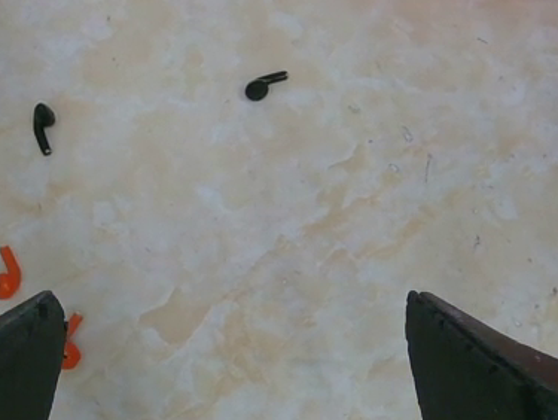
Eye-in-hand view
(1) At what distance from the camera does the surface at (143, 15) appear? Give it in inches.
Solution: 15.6
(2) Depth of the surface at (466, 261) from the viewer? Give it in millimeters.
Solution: 364
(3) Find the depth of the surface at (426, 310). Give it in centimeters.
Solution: 13.5
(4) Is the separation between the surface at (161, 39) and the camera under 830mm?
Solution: Yes
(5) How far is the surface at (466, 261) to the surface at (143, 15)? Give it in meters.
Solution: 0.267
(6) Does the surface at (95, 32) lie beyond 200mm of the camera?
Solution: Yes
